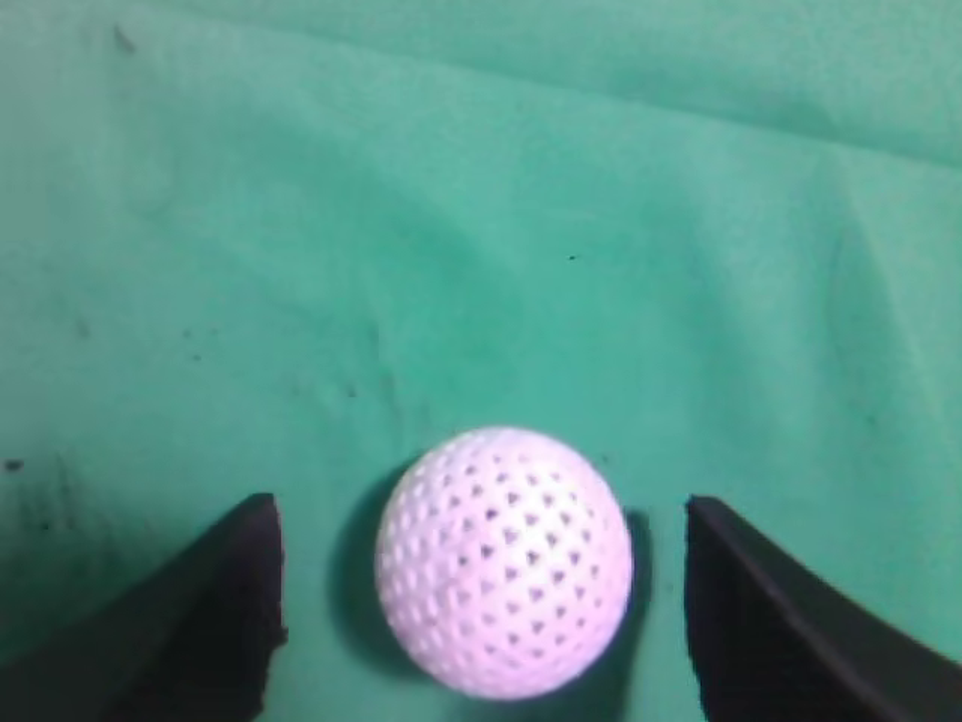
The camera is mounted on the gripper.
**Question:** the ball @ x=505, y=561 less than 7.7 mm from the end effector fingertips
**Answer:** No.

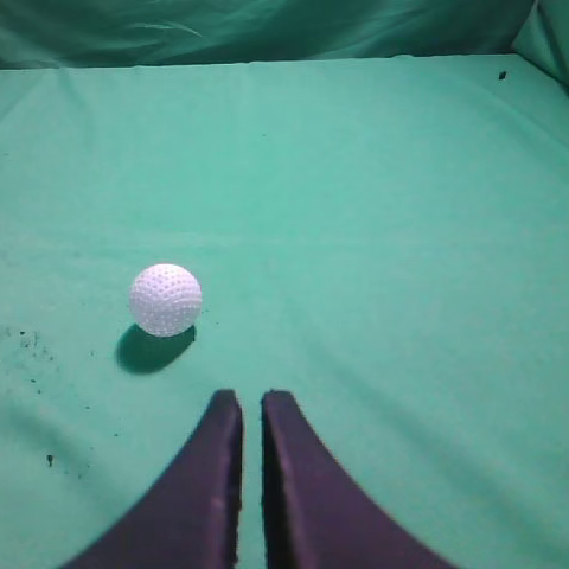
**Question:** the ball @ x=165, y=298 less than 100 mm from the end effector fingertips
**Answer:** No.

